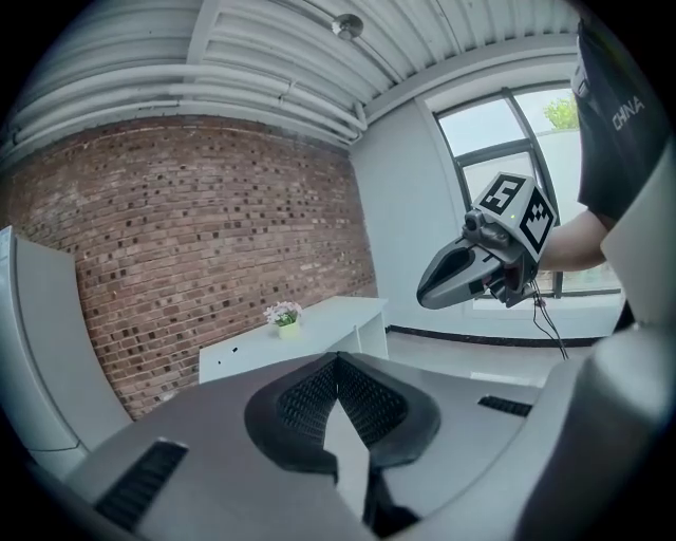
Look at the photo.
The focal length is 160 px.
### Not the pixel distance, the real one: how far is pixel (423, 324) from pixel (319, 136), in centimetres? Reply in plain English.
Pixel (319, 136) lies at a distance from pixel (423, 324) of about 257.5 centimetres.

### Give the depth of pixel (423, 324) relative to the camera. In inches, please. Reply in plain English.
The range from the camera to pixel (423, 324) is 67.6 inches.

